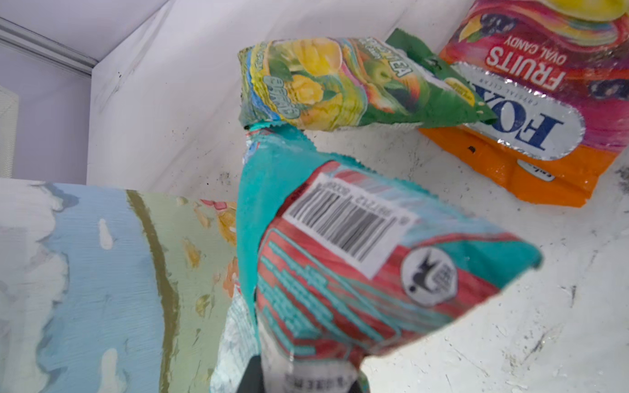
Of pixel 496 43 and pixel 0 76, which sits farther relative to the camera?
pixel 0 76

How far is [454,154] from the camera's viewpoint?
0.786 feet

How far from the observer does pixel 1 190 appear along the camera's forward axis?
149 mm

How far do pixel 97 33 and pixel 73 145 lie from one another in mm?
220

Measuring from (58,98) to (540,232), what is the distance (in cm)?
82.2

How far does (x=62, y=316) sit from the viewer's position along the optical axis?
15.1cm

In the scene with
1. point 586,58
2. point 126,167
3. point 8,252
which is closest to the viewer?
point 8,252

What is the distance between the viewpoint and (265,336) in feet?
0.250

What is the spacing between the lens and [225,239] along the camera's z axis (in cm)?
28.4

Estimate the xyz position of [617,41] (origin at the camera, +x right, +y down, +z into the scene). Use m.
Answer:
(0.169, -0.081, 0.181)

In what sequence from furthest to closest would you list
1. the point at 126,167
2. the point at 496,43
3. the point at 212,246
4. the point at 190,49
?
1. the point at 126,167
2. the point at 190,49
3. the point at 212,246
4. the point at 496,43

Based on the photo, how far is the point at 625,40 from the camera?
18.0 centimetres

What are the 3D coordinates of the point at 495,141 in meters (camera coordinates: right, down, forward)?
(0.125, -0.035, 0.221)

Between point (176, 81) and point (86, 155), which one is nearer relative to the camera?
point (176, 81)

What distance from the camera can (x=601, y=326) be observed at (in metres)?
0.193

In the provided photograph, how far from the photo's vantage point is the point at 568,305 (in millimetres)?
202

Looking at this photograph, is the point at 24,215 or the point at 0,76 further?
the point at 0,76

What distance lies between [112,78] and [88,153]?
153 millimetres

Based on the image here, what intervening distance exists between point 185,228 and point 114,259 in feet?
0.214

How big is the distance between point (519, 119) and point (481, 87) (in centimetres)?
3.1

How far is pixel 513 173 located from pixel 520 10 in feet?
0.319

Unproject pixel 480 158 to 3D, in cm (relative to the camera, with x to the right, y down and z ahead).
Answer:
(11.9, -2.5, 23.0)

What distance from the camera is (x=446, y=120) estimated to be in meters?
0.203
